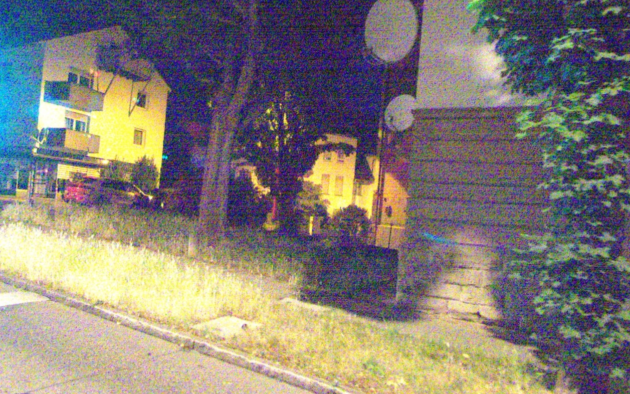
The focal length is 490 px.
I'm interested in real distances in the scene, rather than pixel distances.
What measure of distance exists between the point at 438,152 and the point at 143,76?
29545 millimetres

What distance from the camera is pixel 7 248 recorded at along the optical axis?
673 cm

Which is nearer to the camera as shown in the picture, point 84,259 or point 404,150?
point 84,259

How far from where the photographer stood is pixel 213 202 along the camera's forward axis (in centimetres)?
1210

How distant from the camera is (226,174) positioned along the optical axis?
1217 cm

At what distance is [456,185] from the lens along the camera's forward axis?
749 cm

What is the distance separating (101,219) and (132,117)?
2374 cm

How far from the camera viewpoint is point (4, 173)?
29.3 meters

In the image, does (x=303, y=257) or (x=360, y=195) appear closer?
(x=303, y=257)

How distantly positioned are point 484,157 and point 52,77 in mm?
28725

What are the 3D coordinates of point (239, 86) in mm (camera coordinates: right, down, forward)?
(-1815, -2515, 11654)

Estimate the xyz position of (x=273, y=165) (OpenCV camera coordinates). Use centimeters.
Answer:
(-205, -148, 2402)

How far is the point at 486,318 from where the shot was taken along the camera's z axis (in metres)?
7.18

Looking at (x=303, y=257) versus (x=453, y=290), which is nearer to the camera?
(x=453, y=290)

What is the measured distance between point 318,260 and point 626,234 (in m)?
7.51

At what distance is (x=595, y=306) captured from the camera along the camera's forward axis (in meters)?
4.14

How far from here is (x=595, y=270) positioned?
13.7 feet

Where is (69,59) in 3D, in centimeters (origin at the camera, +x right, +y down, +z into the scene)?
(-1533, -824, 2952)

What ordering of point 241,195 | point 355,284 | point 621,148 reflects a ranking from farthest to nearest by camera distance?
point 241,195, point 355,284, point 621,148

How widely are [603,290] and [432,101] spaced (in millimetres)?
4120

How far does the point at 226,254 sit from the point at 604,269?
24.5 feet

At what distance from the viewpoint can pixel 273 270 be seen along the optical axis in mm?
9285

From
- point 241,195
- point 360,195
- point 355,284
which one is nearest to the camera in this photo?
point 355,284
